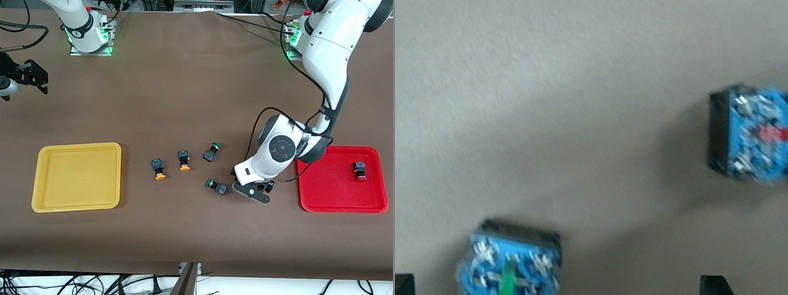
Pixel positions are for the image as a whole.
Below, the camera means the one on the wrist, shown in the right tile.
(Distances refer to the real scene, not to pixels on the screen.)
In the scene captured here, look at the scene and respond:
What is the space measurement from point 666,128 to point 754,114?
39 mm

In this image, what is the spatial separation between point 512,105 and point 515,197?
0.039m

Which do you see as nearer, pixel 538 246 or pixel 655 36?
pixel 538 246

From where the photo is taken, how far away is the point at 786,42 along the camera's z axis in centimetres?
20.7

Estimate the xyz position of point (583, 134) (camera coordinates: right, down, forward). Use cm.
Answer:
(-0.3, -0.6, 20.4)

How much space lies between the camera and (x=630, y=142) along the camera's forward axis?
8.10 inches

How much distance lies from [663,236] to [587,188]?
0.126 feet

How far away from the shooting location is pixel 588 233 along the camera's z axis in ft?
0.682

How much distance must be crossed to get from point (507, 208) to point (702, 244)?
8.5 centimetres

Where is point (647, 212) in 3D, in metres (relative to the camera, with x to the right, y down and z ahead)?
(0.024, 0.027, 0.209)

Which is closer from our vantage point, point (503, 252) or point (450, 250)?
point (503, 252)

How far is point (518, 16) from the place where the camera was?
199 mm

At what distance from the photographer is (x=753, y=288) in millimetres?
214

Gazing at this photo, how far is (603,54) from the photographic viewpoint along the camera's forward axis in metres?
0.202

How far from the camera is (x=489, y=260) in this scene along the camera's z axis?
0.590ft

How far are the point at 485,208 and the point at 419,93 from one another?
0.180ft

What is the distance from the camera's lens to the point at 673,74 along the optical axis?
0.205 meters

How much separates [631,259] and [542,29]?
10.5 cm

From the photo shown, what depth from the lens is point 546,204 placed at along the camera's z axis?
0.674ft

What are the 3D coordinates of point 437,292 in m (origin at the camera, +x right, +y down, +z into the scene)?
(-0.064, 0.060, 0.206)

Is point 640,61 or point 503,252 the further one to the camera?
point 640,61
